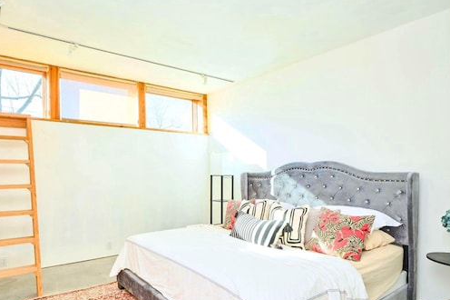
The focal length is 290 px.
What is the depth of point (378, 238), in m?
2.619
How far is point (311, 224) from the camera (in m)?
2.783
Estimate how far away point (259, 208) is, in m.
3.232
